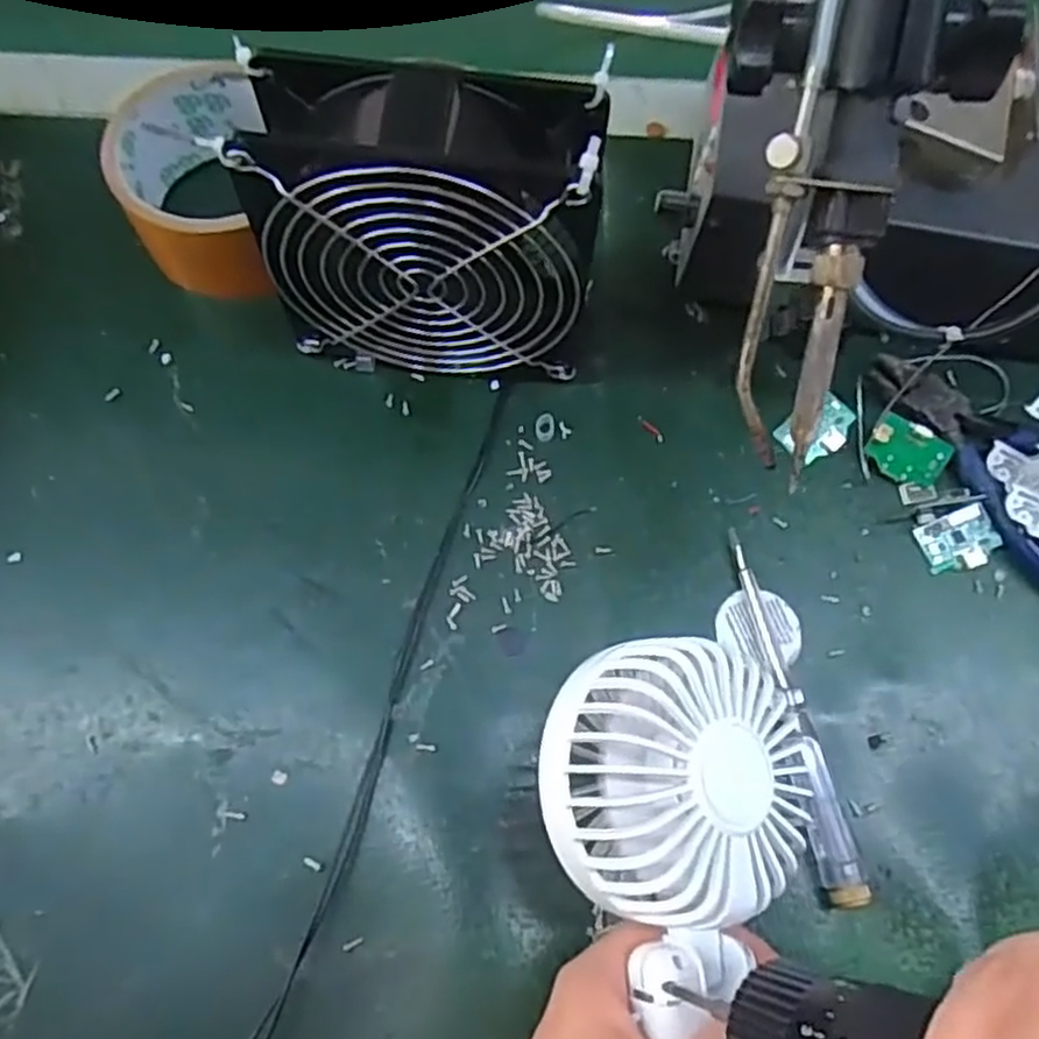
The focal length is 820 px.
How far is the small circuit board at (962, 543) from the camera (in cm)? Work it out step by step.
Edges: (921, 551), (996, 530)
True size across the view: about 3.2 cm
Size in the image = sqrt((996 - 921)^2 + (551 - 530)^2) = 78 px
Distance = focal length * true size / size in the image = 820 * 3.2 / 78 = 33.6 cm
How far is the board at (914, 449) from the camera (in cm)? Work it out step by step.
Edges: (872, 431), (942, 474)
True size across the view: about 3.4 cm
Size in the image = sqrt((942 - 872)^2 + (474 - 431)^2) = 82 px
Distance = focal length * true size / size in the image = 820 * 3.4 / 82 = 34.0 cm
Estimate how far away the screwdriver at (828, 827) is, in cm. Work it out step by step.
Edges: (730, 547), (871, 894)
True size across the view: about 14.1 cm
Size in the image = sqrt((871 - 730)^2 + (894 - 547)^2) = 375 px
Distance = focal length * true size / size in the image = 820 * 14.1 / 375 = 30.8 cm
